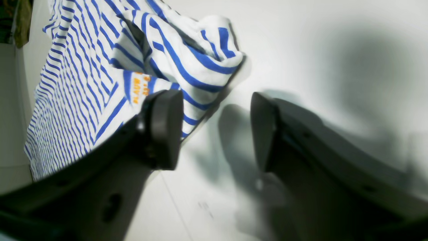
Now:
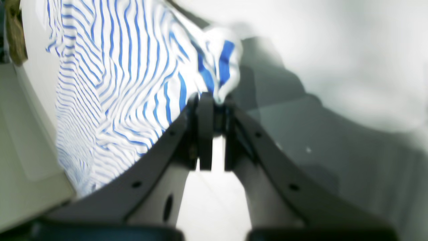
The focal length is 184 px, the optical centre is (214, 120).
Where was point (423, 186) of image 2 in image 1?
out of view
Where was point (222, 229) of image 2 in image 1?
out of view
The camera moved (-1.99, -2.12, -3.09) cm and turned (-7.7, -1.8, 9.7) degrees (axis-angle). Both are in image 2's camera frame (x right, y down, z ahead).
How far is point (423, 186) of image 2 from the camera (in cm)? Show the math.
Match in image 1: out of view, so can't triangulate
Estimated depth ≈ 10.7 cm
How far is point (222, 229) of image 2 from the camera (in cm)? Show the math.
Match in image 1: out of view, so can't triangulate
Estimated depth ≈ 20.9 cm
